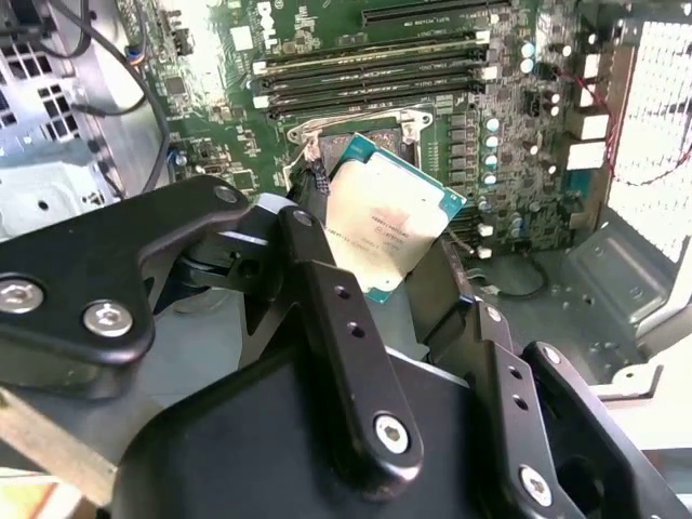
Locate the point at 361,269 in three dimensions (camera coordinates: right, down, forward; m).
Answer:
(0.006, 0.005, 0.160)

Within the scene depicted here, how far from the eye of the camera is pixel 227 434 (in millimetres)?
60

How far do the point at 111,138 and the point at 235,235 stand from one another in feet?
0.919

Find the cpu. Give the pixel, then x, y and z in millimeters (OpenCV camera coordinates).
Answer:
(391, 216), at (16, -14, 149)

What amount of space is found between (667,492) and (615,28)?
0.849ft

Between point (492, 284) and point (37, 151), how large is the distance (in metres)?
0.321

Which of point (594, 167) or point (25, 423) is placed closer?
point (25, 423)

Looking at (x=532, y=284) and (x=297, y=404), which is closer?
(x=297, y=404)

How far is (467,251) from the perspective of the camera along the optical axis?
349 millimetres

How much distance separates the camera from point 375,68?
28.2cm

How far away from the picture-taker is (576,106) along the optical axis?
282 mm

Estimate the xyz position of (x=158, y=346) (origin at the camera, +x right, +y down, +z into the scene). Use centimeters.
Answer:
(-13.6, 6.6, 31.2)

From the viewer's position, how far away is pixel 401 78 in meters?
0.284

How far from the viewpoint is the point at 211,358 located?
29.1 cm

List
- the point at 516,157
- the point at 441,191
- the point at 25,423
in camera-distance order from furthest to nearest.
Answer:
the point at 516,157
the point at 441,191
the point at 25,423

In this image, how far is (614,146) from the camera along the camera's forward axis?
0.890 ft

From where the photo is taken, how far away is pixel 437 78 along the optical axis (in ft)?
0.931

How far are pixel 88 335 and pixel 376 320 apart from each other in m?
0.256

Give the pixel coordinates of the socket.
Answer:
[340, 145]
